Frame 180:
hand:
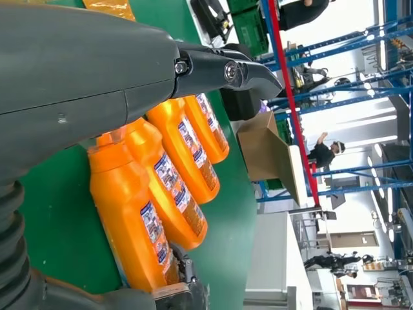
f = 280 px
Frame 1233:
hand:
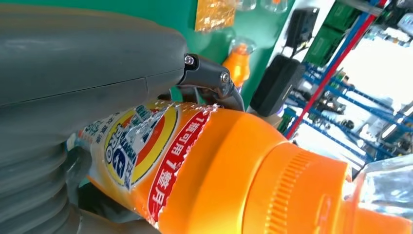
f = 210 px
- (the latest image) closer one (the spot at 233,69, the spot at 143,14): the spot at 143,14
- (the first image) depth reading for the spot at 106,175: 33.5cm
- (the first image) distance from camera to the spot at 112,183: 33.5cm
